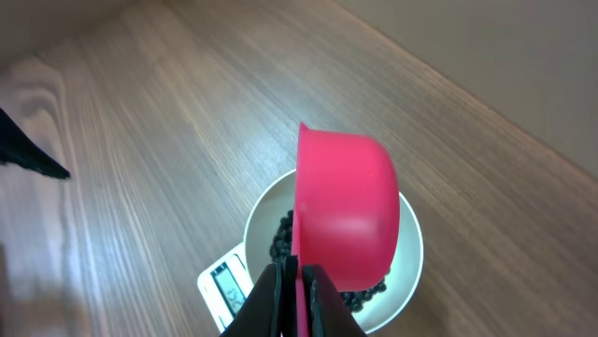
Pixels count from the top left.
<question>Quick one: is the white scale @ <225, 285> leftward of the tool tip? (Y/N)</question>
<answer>Y</answer>
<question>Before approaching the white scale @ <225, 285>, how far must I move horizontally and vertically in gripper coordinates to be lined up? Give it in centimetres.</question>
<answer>8.6 cm left; 20.8 cm down</answer>
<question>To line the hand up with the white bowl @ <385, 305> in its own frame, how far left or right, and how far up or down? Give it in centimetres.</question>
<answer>8.3 cm right; 16.2 cm down</answer>
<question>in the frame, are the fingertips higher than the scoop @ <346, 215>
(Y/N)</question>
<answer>N</answer>
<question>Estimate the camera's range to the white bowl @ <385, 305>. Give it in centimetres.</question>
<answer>28.0 cm</answer>
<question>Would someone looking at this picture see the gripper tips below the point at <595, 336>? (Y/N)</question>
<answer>N</answer>
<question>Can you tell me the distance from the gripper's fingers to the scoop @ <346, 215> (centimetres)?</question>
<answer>4.4 cm</answer>
